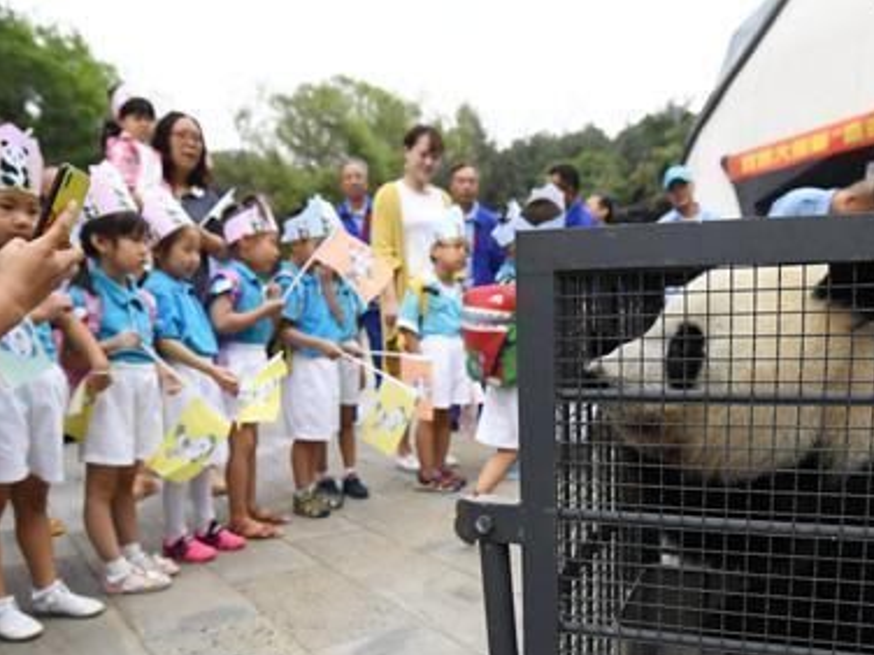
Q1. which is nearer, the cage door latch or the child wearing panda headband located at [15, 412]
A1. the cage door latch

